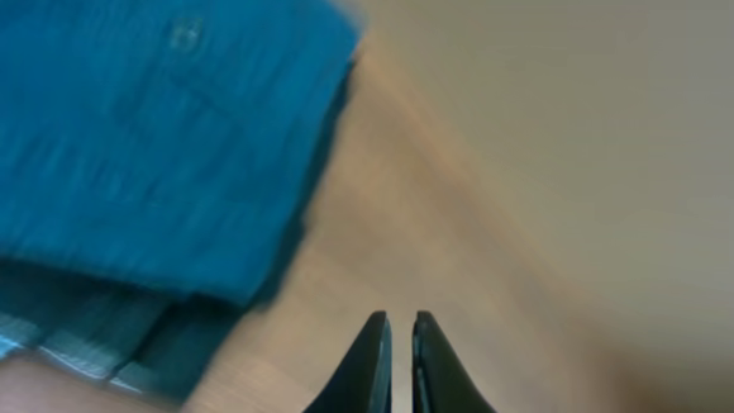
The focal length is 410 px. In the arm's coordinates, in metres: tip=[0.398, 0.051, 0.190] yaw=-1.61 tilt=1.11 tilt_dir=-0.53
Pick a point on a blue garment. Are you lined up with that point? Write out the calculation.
Blue garment: at (175, 53)
Spot straight below the gripper: (177, 356)
Error right in the picture ≈ -0.045 m
Error up in the picture ≈ 0.133 m
Picture right, in the arm's axes = (cos(yaw), sin(yaw)) = (cos(-1.61), sin(-1.61)) = (-0.039, -0.999)
Picture up, in the arm's axes = (-sin(yaw), cos(yaw)) = (0.999, -0.039)
Move = error right * picture right + error up * picture up = -0.045 * (-0.039, -0.999) + 0.133 * (0.999, -0.039) = (0.135, 0.040) m
Goal = tip + move = (0.398, 0.051) + (0.135, 0.040) = (0.533, 0.091) m
Distance to move = sqrt(0.135^2 + 0.040^2) = 0.141 m
Lined up (within 0.02 m)? 0.141 >= 0.02, so no
